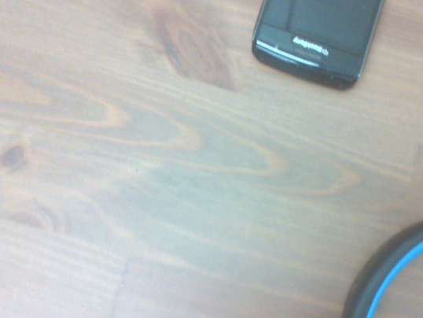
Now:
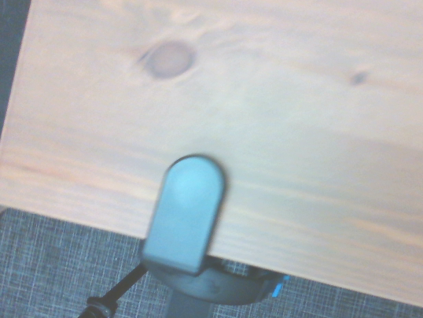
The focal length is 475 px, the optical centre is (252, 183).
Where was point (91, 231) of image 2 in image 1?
out of view
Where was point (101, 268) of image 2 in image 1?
out of view
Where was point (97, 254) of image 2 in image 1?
out of view
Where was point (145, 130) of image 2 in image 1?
out of view
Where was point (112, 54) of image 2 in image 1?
out of view
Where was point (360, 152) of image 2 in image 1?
out of view
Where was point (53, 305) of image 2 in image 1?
out of view
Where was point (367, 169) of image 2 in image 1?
out of view
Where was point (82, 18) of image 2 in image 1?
out of view
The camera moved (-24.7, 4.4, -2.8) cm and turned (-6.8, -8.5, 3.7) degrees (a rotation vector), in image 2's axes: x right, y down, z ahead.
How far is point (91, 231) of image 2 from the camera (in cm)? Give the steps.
Match in image 1: out of view, so can't triangulate
Depth: about 115.2 cm
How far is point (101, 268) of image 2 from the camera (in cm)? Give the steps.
Match in image 1: out of view, so can't triangulate
Depth: about 114.7 cm
